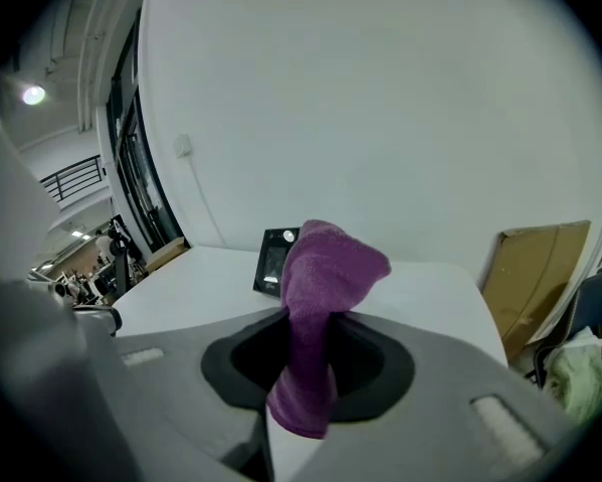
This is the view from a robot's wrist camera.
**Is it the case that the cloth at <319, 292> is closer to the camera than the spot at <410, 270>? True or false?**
True.

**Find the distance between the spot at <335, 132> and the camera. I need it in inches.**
12.4 in.

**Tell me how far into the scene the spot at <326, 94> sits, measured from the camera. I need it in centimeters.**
27.2 cm.

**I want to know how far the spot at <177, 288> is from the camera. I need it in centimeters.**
43.5 cm.

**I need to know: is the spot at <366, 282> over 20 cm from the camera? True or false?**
False.

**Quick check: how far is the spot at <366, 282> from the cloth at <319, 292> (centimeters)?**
3.3 cm.

